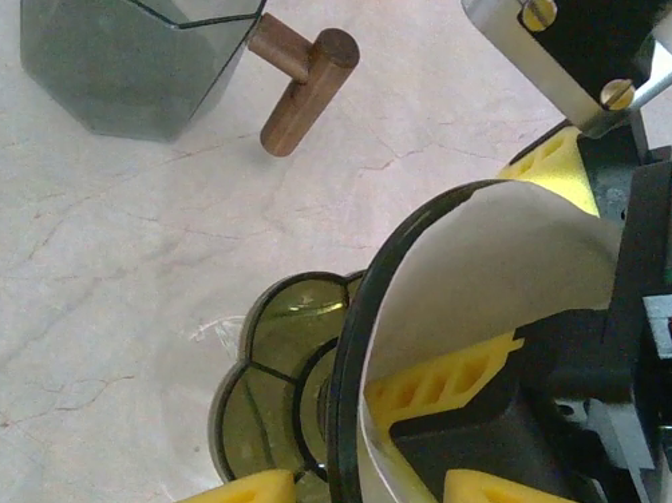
Q1. From this camera angle, which side of the wooden handle at pixel (x=300, y=88) should you avoid searching to find the white coffee filter at pixel (x=482, y=264): right or left?
A1. Left.

Q2. Would a stick that only spans the distance from the camera to the wooden handle at pixel (x=300, y=88) be long enough to touch the white coffee filter at pixel (x=482, y=264) from the camera?
A2. Yes.

Q3. If the white coffee filter at pixel (x=482, y=264) and the wooden handle at pixel (x=300, y=88) swapped places, on which side of the wooden handle at pixel (x=300, y=88) would the white coffee filter at pixel (x=482, y=264) then be in the image, right or left?
A3. Left.

Q4. If the picture were flipped upside down, would the wooden handle at pixel (x=300, y=88) be below the white coffee filter at pixel (x=482, y=264)?
A4. Yes.

